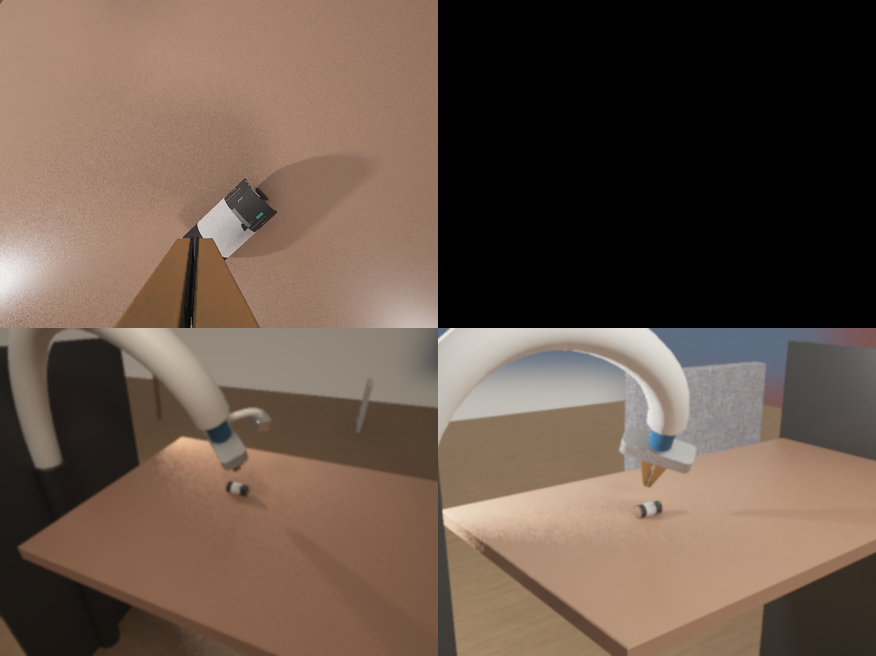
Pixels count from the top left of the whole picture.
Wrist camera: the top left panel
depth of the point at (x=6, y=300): 20.6 cm
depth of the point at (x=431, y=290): 14.3 cm
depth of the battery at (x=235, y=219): 14.3 cm
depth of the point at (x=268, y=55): 17.2 cm
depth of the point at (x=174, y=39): 18.8 cm
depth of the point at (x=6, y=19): 22.6 cm
